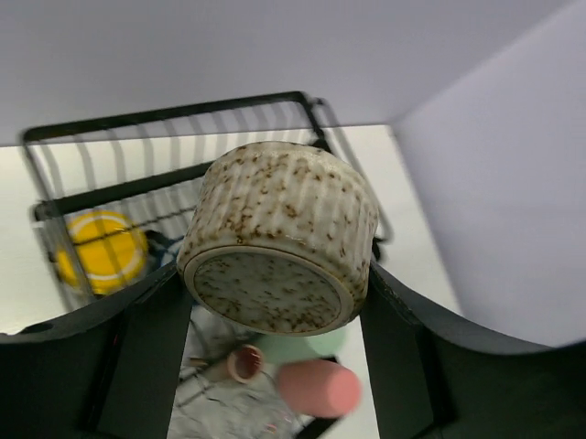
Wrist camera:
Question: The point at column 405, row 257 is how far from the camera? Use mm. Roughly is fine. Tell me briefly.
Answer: Estimated at 750 mm.

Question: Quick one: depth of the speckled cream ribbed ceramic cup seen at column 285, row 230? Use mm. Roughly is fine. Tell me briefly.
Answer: Close to 98 mm.

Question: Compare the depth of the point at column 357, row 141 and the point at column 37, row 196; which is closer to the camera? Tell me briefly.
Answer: The point at column 37, row 196 is in front.

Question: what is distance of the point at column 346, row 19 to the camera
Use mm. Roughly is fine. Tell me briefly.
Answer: About 439 mm.

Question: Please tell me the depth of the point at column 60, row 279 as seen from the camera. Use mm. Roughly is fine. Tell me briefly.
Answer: That's 419 mm.

